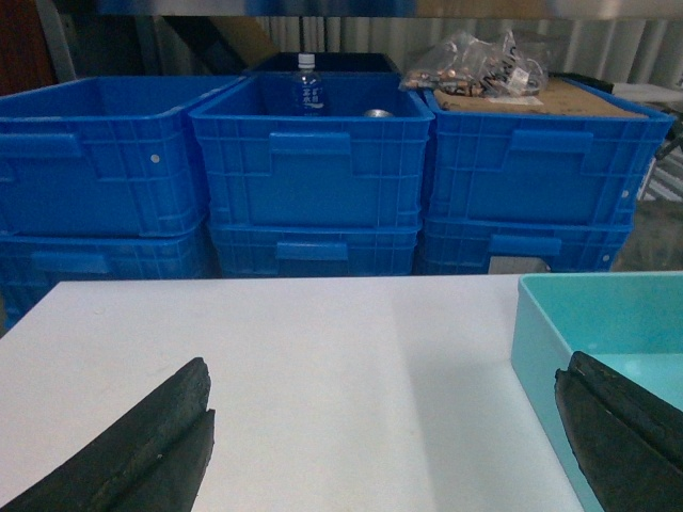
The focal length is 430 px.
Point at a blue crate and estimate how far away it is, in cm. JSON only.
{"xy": [339, 170], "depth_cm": 57.7}
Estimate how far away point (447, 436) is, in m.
0.376
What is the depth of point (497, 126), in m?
0.582
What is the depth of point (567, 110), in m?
0.681
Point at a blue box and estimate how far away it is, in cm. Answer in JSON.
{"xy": [502, 168], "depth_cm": 61.0}
